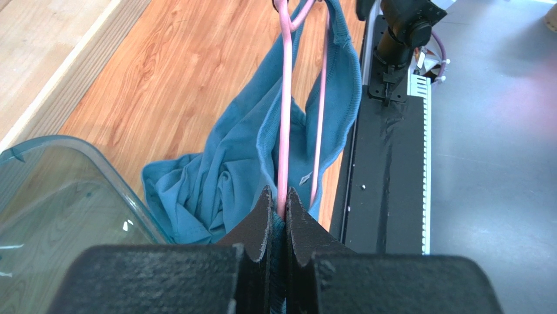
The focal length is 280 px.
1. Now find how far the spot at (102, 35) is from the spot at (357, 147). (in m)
0.463 metres
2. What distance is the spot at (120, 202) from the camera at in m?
0.406 metres
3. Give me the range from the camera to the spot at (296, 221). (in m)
0.099 metres
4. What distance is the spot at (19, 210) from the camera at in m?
0.392 metres
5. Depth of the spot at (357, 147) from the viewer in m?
0.473 metres
